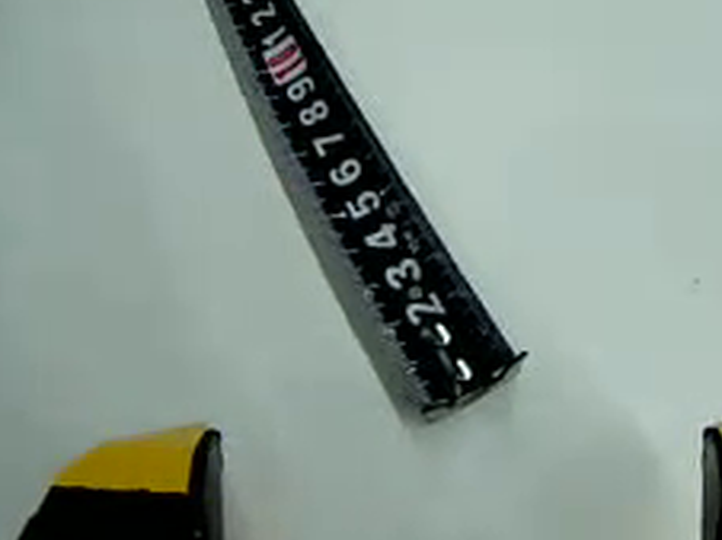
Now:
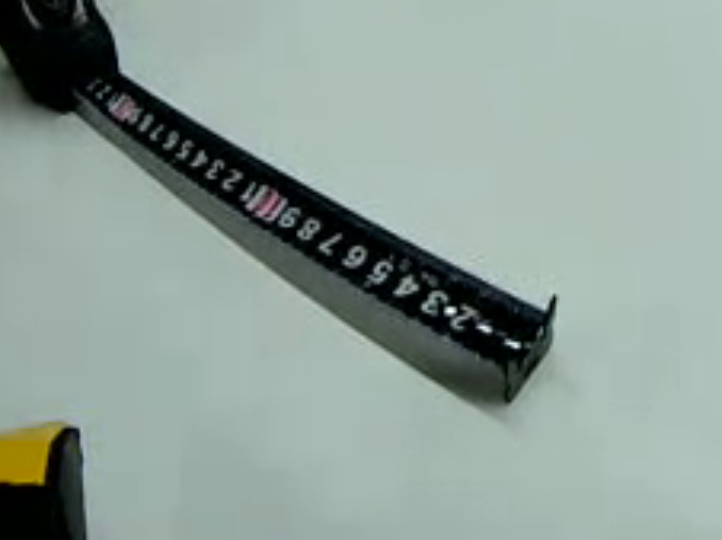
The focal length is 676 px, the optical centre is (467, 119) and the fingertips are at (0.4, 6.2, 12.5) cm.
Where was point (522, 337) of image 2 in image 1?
[478, 366]
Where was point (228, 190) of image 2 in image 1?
[255, 25]
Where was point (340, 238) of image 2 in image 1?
[340, 139]
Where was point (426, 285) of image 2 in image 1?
[404, 247]
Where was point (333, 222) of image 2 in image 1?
[341, 115]
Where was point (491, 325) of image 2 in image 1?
[451, 333]
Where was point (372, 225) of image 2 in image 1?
[377, 142]
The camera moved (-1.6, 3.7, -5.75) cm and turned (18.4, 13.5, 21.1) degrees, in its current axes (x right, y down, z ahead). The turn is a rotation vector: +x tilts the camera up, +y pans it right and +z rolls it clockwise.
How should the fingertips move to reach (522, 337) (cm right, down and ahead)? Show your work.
In image 1: (478, 366)
Lens distortion: small
Corrected for the turn = (478, 366) rotated by (-18.4, -13.5, -21.1) degrees = (459, 661)
Disparity in y = 661 − 337 = 324 px
Pixels from centre = 661 − 119 = 542 px
Depth = (focal length × move down − pixels from centre × move ahead) / disparity = (676 × 3.7 − 542 × (-5.75)) / 324 = (2501.2 − (-3116.5)) / 324 = 5617.7 / 324 = 17.3 cm
Right of the camera ≈ 1.5 cm
Down from the camera ≈ 5.8 cm
From the fingertips = (right, down, depth) − fingertips = (1.5, 5.8, 17.3) − (0.4, 6.2, 12.5) = (1.1, -0.4, 4.8) cm
Would closing now pinch that exact spot? no
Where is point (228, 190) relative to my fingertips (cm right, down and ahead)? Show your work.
In image 1: (255, 25)
Lens distortion: small
Corrected for the turn = (255, 25) rotated by (-18.4, -13.5, -21.1) degrees = (75, 370)
Disparity in y = 370 − 190 = 180 px
Pixels from centre = 370 − 119 = 251 px
Depth = (focal length × move down − pixels from centre × move ahead) / disparity = (676 × 3.7 − 251 × (-5.75)) / 180 = (2501.2 − (-1443.25)) / 180 = 3944.45 / 180 = 21.9 cm
Right of the camera ≈ -8.1 cm
Down from the camera ≈ 2.4 cm
From the fingertips = (right, down, depth) − fingertips = (-8.1, 2.4, 21.9) − (0.4, 6.2, 12.5) = (-8.5, -3.8, 9.4) cm
Would closing now pinch that exact spot? no
